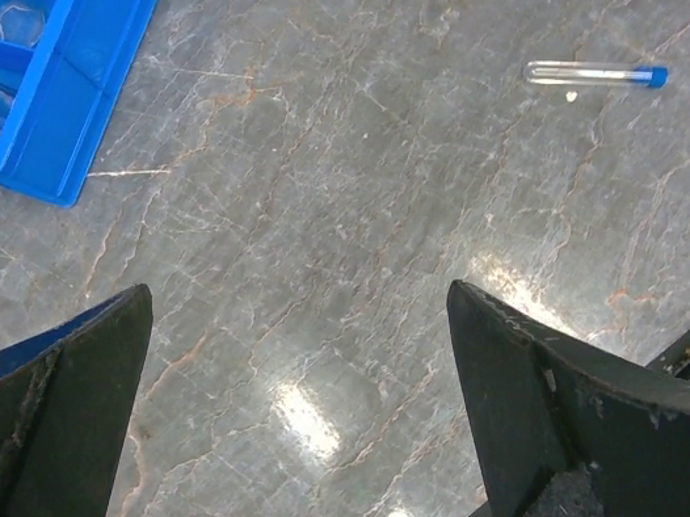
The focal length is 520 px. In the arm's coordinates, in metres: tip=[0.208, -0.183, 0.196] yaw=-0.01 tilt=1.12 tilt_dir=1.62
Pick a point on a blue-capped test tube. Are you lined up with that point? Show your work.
Blue-capped test tube: at (541, 72)
Going straight down, the gripper lands at: (338, 330)
Gap right in the image ~ 0.138 m
Gap up in the image ~ 0.166 m
Image right, in the arm's axes = (cos(yaw), sin(yaw)) = (cos(-0.01), sin(-0.01)) = (1.000, -0.010)
Image up, in the arm's axes = (-sin(yaw), cos(yaw)) = (0.010, 1.000)
Move = gap right * image right + gap up * image up = 0.138 * (1.000, -0.010) + 0.166 * (0.010, 1.000) = (0.140, 0.165) m
New position = tip + move = (0.208, -0.183) + (0.140, 0.165) = (0.348, -0.018) m
Distance to move = sqrt(0.140**2 + 0.165**2) = 0.216 m
Lined up (within 0.02 m)? 0.216 >= 0.02, so no
